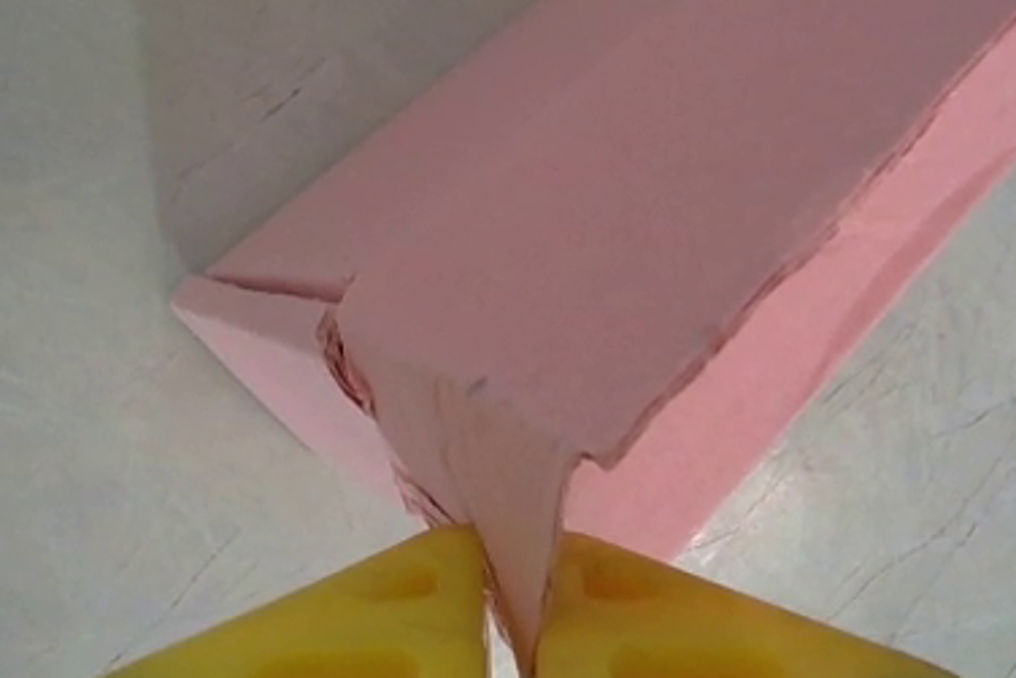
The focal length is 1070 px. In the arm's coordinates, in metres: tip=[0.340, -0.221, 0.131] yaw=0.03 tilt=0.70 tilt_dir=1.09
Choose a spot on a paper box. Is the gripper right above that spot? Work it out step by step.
Paper box: pixel (787, 133)
Where the gripper would land: (279, 460)
Gap right in the image ≈ 0.016 m
Gap up in the image ≈ 0.038 m
Image right, in the arm's axes = (cos(yaw), sin(yaw)) = (cos(0.03), sin(0.03)) = (1.000, 0.030)
Image up, in the arm's axes = (-sin(yaw), cos(yaw)) = (-0.030, 1.000)
Move = gap right × image right + gap up × image up = 0.016 × (1.000, 0.030) + 0.038 × (-0.030, 1.000) = (0.015, 0.038) m
Target = tip + move = (0.340, -0.221) + (0.015, 0.038) = (0.355, -0.183) m
Length of the move = √(0.015² + 0.038²) = 0.041 m
Lined up (within 0.02 m)? 0.041 ≥ 0.02, so no
